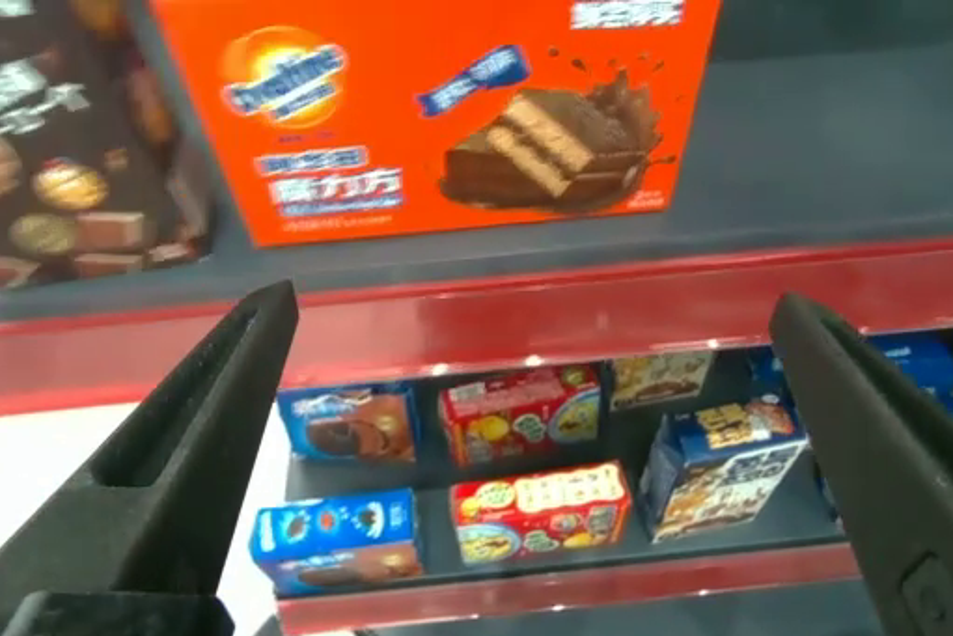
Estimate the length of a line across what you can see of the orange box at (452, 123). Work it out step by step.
Real span: about 12.2 cm
Endpoints: (204, 123), (689, 123)
Span in the image = 689 - 204 = 485 px
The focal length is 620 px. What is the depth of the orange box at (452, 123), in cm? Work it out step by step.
Distance = focal length * real span / span in the image = 620 * 12.2 / 485 = 15.6 cm
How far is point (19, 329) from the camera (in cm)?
17.3
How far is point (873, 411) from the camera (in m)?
0.092
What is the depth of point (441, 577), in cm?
46.3
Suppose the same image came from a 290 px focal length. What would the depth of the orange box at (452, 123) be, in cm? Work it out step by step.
Distance = focal length * real span / span in the image = 290 * 12.2 / 485 = 7.3 cm
